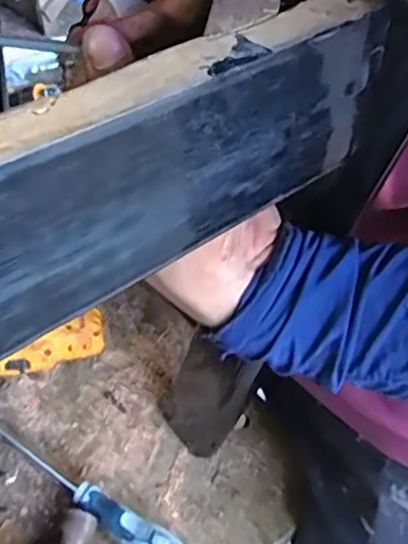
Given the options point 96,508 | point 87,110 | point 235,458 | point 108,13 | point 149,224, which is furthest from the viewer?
point 235,458

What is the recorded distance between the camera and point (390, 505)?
43.7 centimetres

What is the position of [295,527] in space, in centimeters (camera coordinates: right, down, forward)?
(6.9, 19.5, 52.3)

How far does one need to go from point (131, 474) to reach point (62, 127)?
433 millimetres

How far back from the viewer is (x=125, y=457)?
21.17 inches

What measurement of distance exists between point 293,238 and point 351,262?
26 millimetres

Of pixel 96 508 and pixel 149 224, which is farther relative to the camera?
pixel 96 508

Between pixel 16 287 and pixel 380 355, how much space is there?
154mm

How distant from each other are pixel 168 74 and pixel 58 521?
0.424 m

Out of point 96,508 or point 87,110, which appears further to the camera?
point 96,508

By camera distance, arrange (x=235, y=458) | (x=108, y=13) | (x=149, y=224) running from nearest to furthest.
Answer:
1. (x=149, y=224)
2. (x=108, y=13)
3. (x=235, y=458)

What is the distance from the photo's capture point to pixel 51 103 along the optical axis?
0.496 ft

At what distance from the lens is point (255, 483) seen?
0.541 metres

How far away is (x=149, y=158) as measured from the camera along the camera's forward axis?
0.167m

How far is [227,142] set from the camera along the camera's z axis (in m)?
0.186

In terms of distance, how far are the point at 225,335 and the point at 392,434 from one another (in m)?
0.207

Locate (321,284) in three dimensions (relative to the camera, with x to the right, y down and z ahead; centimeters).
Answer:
(4.7, 0.4, 26.0)

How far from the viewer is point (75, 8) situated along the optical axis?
1806 mm

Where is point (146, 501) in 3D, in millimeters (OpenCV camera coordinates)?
(-47, 177, 517)

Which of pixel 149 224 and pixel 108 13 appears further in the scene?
pixel 108 13

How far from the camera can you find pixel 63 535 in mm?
483

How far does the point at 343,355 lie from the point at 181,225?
0.099m

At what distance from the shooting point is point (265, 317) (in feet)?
0.841
